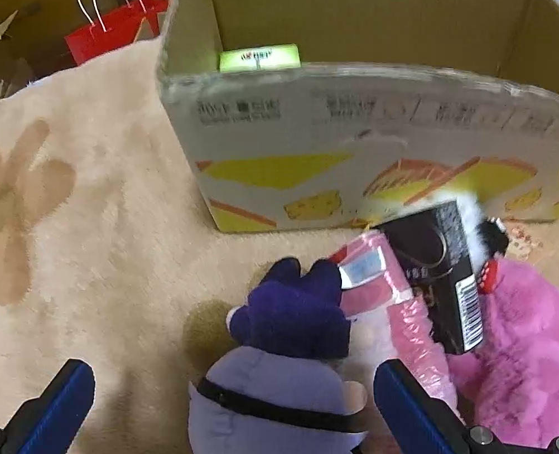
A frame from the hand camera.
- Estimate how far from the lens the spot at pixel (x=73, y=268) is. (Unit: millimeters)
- 170 millimeters
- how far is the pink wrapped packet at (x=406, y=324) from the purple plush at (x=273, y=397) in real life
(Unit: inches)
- 2.5 inches
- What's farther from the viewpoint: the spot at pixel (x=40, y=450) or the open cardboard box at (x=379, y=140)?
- the open cardboard box at (x=379, y=140)
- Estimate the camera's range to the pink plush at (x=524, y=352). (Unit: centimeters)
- 10.8 centimeters
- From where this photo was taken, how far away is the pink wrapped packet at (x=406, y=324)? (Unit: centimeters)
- 13.1 centimeters
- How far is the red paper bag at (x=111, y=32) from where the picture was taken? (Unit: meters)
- 0.545 meters
